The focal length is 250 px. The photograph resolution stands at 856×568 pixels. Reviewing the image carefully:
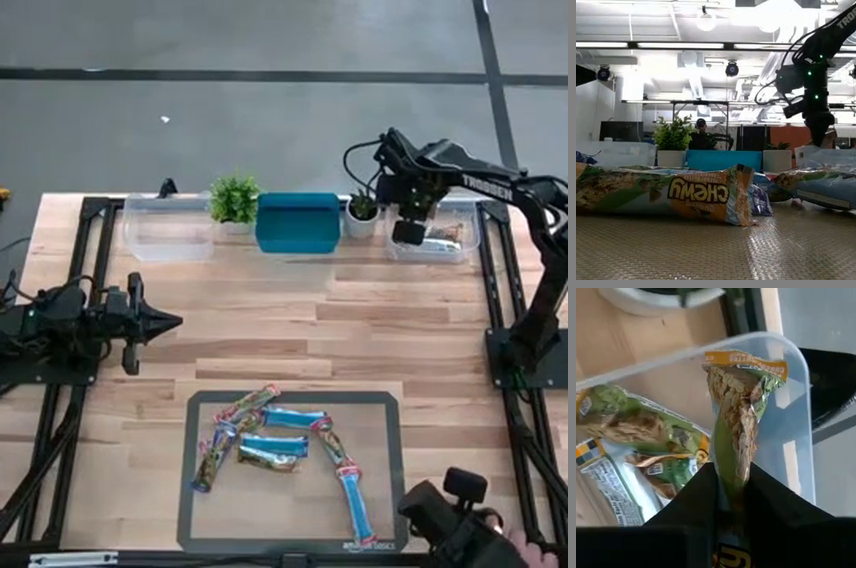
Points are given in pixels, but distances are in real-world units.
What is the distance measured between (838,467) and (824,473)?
97mm

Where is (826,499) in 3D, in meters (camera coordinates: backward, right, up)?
(-1.506, 0.646, -0.418)

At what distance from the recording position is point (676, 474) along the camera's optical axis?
153 millimetres

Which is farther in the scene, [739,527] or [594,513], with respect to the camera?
[594,513]

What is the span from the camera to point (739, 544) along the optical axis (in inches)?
3.32

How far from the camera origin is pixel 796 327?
1.074 metres

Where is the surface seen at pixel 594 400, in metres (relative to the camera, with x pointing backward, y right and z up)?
(-0.136, -0.068, 0.015)

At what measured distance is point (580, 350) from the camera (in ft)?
0.473

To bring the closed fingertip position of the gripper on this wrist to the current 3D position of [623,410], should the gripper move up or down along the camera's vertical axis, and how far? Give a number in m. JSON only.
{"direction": "up", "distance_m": 0.029}

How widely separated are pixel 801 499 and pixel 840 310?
1290mm

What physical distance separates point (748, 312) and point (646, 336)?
68mm

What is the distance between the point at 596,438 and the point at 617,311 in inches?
2.99

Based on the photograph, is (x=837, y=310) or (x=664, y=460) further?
(x=837, y=310)

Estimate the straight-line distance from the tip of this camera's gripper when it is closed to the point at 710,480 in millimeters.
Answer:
26

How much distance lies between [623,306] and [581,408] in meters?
0.063

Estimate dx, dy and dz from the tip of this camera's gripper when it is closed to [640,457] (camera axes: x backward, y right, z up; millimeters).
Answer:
(-42, -51, 1)

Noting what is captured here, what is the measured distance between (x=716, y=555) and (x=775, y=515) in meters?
0.034

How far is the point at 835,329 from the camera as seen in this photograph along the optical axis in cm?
114.9

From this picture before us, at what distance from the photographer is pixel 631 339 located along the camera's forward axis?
152mm

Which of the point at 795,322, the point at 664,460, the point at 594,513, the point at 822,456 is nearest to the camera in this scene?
the point at 664,460

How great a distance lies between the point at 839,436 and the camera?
1372 millimetres

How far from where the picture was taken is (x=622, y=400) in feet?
0.477

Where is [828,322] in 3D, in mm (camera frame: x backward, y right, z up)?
(-1123, 488, 459)

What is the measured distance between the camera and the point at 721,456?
0.089 metres

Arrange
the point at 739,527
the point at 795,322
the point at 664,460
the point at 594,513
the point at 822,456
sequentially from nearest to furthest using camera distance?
1. the point at 739,527
2. the point at 664,460
3. the point at 594,513
4. the point at 795,322
5. the point at 822,456

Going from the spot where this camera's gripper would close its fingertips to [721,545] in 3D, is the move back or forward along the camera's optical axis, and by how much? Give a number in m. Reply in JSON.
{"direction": "back", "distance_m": 0.024}
